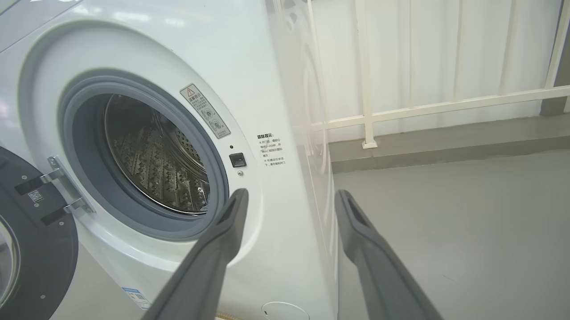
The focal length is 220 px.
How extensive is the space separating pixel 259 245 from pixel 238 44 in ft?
1.029

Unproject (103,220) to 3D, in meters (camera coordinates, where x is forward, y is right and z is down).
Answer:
(0.469, -0.408, 0.137)

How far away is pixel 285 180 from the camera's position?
306 mm

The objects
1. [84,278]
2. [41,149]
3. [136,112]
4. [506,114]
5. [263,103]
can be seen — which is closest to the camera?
[263,103]

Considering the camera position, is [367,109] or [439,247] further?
[367,109]

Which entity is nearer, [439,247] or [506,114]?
[439,247]

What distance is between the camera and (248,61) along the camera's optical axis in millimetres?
243

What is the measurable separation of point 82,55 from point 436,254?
0.884m

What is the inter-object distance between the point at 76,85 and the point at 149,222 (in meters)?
0.295

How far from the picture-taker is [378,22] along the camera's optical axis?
0.849m

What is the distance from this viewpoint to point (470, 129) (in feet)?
3.274

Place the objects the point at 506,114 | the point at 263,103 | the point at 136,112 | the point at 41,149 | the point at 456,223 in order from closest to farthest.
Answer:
the point at 263,103 < the point at 41,149 < the point at 136,112 < the point at 456,223 < the point at 506,114

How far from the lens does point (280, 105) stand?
0.852 ft

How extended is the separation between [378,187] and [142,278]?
2.879ft

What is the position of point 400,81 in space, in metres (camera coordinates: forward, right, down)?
(0.936, 0.503, -0.345)

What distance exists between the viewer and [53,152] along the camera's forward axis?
39.6cm

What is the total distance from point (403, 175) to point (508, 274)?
514 millimetres

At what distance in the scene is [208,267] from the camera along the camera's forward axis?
66mm

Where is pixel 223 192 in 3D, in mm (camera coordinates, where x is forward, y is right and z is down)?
(361, -103, 54)

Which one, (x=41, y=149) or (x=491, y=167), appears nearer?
(x=41, y=149)

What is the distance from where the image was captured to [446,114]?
3.344ft

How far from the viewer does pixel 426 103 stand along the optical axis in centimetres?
95.9

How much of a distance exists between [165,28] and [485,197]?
3.357 feet
